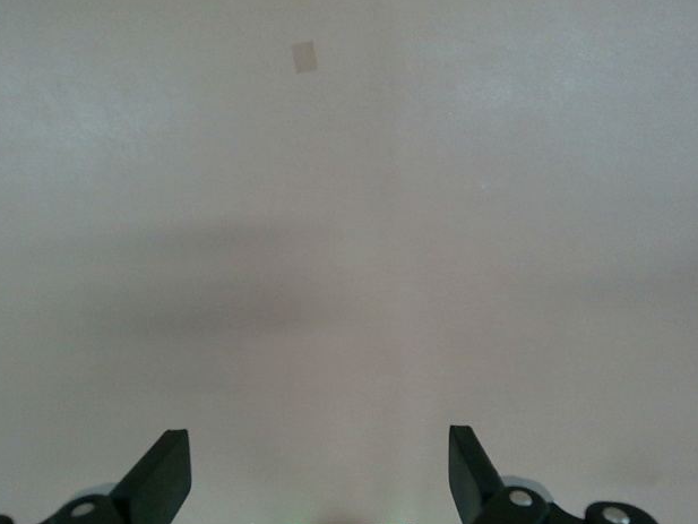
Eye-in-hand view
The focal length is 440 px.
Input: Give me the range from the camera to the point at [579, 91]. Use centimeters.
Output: 47.4 centimeters
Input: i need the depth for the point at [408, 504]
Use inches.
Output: 24.4 inches
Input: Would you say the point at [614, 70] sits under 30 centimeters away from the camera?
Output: no
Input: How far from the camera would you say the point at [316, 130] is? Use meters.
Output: 0.497 meters
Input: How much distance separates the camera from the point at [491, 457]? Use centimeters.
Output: 59.4 centimeters
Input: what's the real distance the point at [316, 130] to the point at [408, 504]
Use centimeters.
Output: 52.6 centimeters
